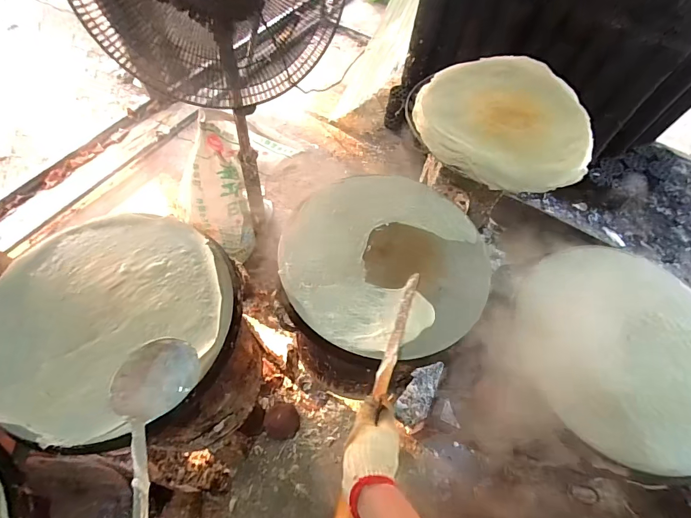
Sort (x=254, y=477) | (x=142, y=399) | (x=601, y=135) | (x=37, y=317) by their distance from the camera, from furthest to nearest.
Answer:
(x=601, y=135), (x=254, y=477), (x=37, y=317), (x=142, y=399)

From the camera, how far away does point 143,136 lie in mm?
2056

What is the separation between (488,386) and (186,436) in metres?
0.78

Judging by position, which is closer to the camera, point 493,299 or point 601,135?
point 493,299

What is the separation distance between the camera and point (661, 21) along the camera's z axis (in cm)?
132.0

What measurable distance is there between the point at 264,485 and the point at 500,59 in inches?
55.88

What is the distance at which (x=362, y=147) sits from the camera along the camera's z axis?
7.025ft

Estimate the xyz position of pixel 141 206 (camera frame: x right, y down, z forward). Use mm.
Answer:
(-951, -243, 1792)

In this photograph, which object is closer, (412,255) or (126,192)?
(412,255)

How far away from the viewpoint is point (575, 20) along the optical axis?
131.1cm

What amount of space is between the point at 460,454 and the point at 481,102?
111.9 centimetres

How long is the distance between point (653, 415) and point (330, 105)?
196.6 centimetres

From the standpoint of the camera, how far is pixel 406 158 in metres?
2.10

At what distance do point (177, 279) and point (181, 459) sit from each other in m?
0.89

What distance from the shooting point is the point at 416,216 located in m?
0.79

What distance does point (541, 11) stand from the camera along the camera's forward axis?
137.0cm

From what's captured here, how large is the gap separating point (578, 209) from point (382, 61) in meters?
1.27

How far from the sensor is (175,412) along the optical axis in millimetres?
565

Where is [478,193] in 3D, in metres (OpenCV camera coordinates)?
(0.360, -0.179, 1.042)

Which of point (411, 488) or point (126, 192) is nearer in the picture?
point (411, 488)

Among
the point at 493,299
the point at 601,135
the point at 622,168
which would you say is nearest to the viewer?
the point at 493,299

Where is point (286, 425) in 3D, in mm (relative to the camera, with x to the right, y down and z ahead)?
(-204, 575, 1327)

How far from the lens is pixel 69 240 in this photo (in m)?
0.71
